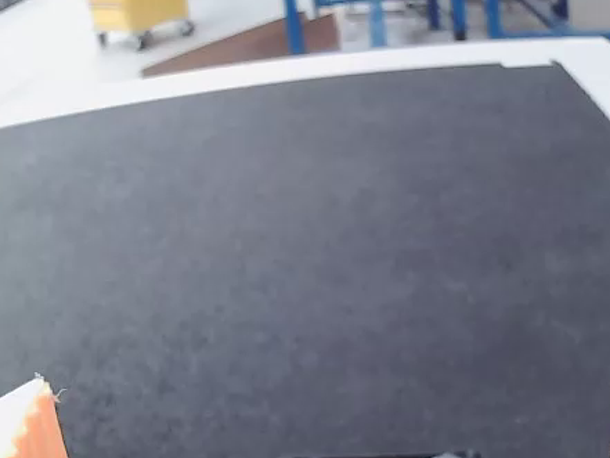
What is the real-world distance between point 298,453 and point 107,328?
0.19m

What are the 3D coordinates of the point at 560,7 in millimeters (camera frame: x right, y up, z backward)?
(1533, 1375, -4211)

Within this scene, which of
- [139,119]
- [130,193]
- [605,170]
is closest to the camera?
[605,170]

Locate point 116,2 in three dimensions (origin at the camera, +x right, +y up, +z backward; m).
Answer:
(-1.290, 1.573, -4.839)

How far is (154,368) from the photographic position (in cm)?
44.9

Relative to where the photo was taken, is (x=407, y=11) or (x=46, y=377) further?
(x=407, y=11)

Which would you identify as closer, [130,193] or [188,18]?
[130,193]

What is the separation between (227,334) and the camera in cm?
47.4

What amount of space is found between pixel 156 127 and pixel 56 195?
18.7cm

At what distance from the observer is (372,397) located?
0.40 metres

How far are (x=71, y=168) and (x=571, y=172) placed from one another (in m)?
0.52

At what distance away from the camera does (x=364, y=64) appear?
39.96 inches

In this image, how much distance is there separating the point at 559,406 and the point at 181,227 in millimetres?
357

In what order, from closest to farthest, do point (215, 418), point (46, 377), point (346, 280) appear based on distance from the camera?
1. point (215, 418)
2. point (46, 377)
3. point (346, 280)

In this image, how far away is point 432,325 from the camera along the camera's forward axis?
0.45 metres

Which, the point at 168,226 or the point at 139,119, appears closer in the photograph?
the point at 168,226

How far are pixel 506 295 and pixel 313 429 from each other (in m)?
0.16

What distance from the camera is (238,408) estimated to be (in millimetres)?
407

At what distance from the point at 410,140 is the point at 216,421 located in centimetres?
41.0

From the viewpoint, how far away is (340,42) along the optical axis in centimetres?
388.2

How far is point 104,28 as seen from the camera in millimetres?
5079

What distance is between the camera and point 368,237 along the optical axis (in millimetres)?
564

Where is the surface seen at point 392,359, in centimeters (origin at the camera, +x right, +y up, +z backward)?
(4.9, -7.4, -42.8)
